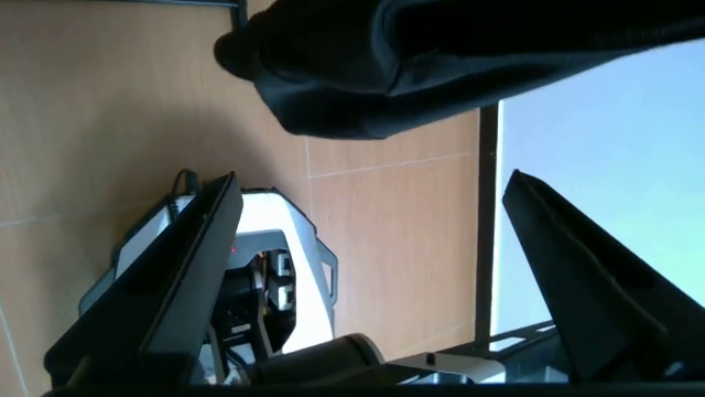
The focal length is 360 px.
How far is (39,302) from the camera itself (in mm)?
898

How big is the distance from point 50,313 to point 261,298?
53.3 centimetres

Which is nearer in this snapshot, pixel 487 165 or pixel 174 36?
pixel 174 36

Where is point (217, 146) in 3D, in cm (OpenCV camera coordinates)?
(-39.0, -15.1, 105.5)

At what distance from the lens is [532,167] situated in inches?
55.11

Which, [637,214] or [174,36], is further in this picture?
[637,214]

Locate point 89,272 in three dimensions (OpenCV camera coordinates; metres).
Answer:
(-0.688, 0.199, 0.942)

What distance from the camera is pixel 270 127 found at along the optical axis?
44.27 inches

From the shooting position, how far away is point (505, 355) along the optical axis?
41.6 cm

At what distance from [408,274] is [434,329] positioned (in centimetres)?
33.3

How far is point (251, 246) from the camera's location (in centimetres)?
90.8

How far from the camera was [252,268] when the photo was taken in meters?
0.97

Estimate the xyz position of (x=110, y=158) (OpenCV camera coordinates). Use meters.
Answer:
(-0.623, -0.102, 0.929)

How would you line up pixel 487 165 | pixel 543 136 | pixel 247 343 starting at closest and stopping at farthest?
pixel 247 343, pixel 543 136, pixel 487 165

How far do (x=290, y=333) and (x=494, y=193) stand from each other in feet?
3.47

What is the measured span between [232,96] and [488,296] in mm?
1414

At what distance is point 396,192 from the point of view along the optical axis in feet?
4.62

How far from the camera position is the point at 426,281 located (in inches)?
61.48

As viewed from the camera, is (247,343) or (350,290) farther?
(350,290)

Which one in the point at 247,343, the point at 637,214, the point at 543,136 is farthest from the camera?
the point at 543,136

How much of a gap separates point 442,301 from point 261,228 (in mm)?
1040

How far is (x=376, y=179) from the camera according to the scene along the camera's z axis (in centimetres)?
135.2

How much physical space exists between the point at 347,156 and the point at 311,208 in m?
0.23
